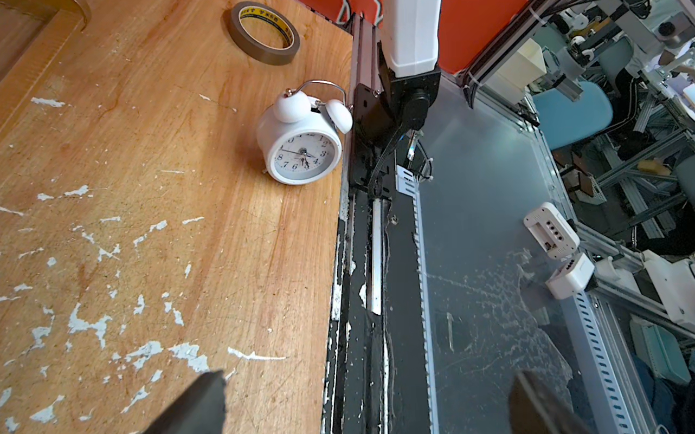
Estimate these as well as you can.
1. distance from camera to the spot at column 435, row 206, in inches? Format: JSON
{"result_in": 21.1}
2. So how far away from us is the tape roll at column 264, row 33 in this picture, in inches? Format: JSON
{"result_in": 20.2}
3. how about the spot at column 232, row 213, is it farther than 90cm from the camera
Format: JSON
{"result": false}
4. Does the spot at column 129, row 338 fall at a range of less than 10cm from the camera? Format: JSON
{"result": false}
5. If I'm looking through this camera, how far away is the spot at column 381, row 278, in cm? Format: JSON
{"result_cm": 42.5}
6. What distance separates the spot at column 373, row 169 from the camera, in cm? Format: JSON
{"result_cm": 48.6}
